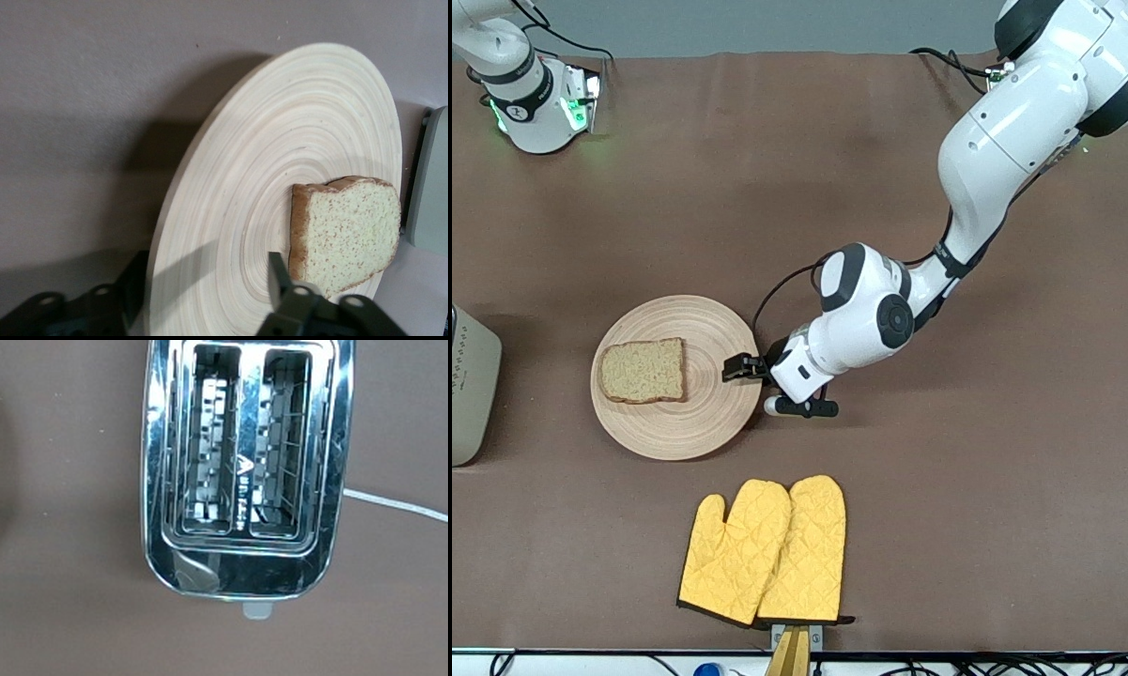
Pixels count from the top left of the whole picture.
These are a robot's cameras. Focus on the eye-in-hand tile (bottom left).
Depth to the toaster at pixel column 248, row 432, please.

42.6 cm

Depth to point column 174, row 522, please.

43.4 cm

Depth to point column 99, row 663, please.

63.4 cm

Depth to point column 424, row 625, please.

63.9 cm

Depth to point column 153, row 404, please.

41.8 cm

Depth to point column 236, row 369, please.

45.4 cm

